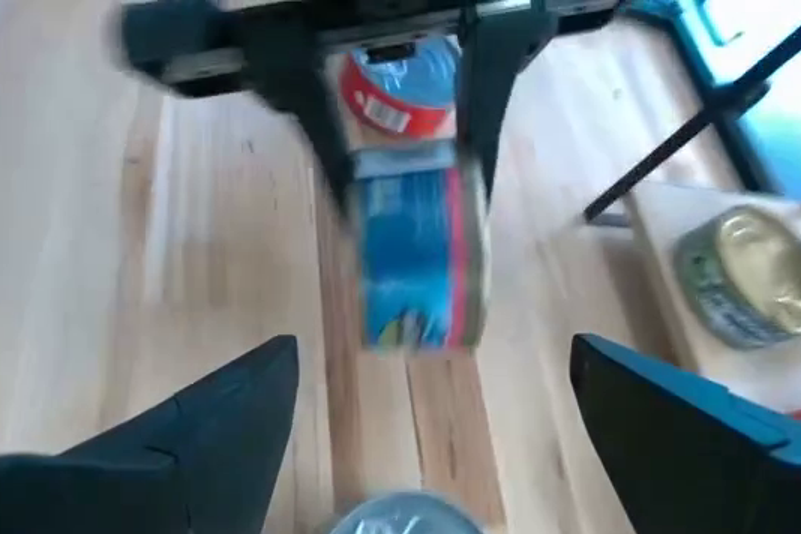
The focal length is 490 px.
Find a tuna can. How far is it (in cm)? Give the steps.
Pixel: (750, 276)
Edges: (719, 216), (782, 341)
Apparent span = √((782 - 719)² + (341 - 216)²) = 140 px
Actual span ≈ 7.8 cm
Distance = focal length × actual span / apparent span = 490 × 7.8 / 140 = 27.3 cm
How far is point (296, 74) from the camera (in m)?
0.158
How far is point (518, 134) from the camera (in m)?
0.380
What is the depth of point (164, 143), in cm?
27.1
